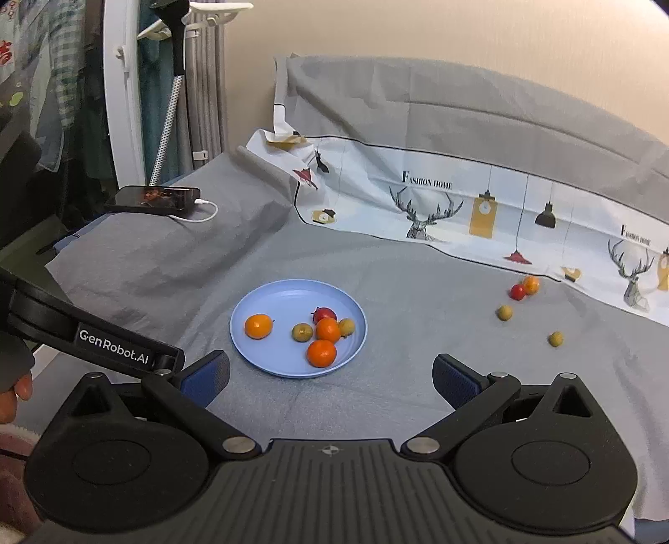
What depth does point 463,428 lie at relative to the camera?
2.44 inches

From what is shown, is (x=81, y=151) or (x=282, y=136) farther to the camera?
(x=81, y=151)

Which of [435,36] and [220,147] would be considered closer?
[435,36]

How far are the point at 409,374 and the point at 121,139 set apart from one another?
3.838 ft

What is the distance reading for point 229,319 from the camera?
17.40 inches

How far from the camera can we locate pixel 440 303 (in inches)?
20.23

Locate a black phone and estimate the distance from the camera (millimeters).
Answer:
[153,199], 416 millimeters

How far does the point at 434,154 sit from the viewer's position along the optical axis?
26.05 inches

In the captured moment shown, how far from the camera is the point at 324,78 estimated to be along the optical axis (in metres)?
0.684

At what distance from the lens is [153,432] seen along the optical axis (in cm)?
5.5

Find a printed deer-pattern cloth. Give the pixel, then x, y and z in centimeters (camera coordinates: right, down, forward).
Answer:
(460, 205), at (30.6, -17.9, 69.0)

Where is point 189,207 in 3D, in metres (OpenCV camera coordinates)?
(-0.209, -0.107, 0.415)

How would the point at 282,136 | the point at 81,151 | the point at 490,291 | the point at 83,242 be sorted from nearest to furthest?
the point at 83,242
the point at 490,291
the point at 282,136
the point at 81,151

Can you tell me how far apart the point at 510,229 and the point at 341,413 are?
1.946 ft

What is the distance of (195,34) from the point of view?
2.001ft

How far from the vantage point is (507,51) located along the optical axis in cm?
57.3

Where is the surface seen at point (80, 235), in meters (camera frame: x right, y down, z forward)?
(-0.358, -0.064, 0.335)

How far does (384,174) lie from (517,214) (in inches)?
13.35

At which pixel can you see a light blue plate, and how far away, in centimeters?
(251,347), 40.8 centimeters

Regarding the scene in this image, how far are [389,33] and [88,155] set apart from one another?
1455mm
